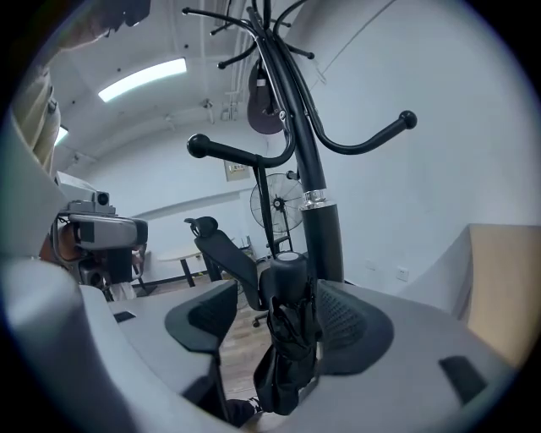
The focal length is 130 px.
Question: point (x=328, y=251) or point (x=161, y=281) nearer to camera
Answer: point (x=328, y=251)

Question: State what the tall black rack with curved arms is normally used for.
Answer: Hanging coats and hats

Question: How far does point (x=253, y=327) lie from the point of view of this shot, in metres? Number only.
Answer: 1.016

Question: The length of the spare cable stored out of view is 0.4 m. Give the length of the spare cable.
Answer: 0.4 m

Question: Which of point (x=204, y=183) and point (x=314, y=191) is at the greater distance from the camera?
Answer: point (x=204, y=183)

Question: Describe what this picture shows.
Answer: A wide-angle view of a white-walled room shows a gripper in front of a black coat stand with items hanging on it, with a fan, a chair and a table in the background.

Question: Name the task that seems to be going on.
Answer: Handling a folded umbrella at a coat stand

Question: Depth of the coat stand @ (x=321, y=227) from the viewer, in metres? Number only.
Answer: 0.150

